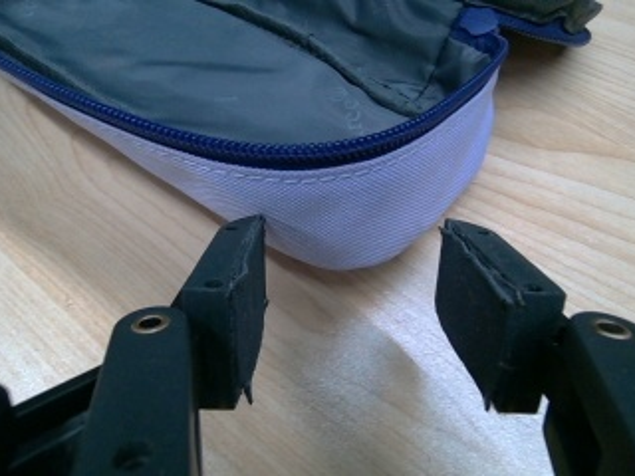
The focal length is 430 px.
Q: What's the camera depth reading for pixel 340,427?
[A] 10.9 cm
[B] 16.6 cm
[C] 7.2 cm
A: A
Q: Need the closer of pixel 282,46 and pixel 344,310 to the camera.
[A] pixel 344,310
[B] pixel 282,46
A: A
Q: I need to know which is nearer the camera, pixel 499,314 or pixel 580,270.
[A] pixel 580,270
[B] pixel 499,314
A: B
